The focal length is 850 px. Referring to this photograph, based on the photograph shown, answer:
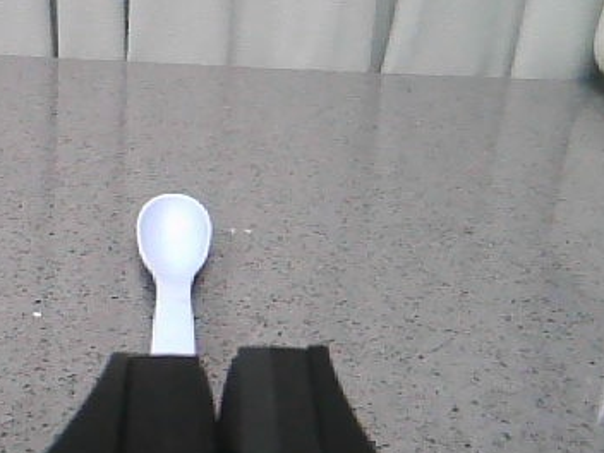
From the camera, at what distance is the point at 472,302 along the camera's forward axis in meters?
0.410

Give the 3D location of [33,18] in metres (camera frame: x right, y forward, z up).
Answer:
(-0.230, 0.705, 0.179)

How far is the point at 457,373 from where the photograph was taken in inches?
13.98

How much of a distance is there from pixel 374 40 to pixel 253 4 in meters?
0.117

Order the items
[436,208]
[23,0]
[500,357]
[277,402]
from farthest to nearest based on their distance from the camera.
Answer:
1. [23,0]
2. [436,208]
3. [500,357]
4. [277,402]

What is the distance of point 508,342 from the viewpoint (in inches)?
15.00

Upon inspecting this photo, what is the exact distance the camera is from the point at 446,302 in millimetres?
408

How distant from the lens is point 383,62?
78.9 cm

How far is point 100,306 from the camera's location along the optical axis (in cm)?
36.7

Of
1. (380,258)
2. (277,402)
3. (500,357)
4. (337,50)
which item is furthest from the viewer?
(337,50)

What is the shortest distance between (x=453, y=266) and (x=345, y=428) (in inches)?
14.01

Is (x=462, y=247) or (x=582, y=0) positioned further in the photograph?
(x=582, y=0)

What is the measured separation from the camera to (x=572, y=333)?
39.5 cm

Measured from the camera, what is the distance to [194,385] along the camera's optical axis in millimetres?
100

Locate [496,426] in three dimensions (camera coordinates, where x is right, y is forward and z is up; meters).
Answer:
(0.071, 0.327, -0.074)

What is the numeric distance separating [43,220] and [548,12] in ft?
1.772

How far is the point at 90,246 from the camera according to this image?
41.6 centimetres

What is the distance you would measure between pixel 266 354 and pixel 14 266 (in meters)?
0.312

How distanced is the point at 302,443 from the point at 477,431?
248 mm

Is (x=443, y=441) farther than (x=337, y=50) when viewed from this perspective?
No

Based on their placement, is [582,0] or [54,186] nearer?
[54,186]

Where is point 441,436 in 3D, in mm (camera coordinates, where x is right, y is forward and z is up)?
(50, 317, -76)

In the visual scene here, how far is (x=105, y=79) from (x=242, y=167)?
8.15 inches
